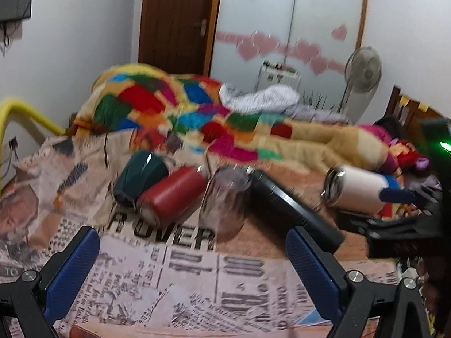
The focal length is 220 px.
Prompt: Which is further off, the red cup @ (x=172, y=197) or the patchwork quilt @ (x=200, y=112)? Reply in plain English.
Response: Comparing the patchwork quilt @ (x=200, y=112) and the red cup @ (x=172, y=197), the more distant object is the patchwork quilt.

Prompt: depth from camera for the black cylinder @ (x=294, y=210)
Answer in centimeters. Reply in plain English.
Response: The distance between the lens and the black cylinder @ (x=294, y=210) is 30.3 cm.

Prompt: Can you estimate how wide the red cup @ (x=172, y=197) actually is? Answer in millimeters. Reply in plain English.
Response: A gripper closing on the red cup @ (x=172, y=197) needs an opening of about 59 mm.

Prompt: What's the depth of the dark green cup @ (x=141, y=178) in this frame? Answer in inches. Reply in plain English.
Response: The camera sees the dark green cup @ (x=141, y=178) at a depth of 13.4 in.

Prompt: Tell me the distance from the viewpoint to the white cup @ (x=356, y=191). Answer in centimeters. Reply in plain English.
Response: Looking through the camera, the white cup @ (x=356, y=191) is about 33.8 cm away.

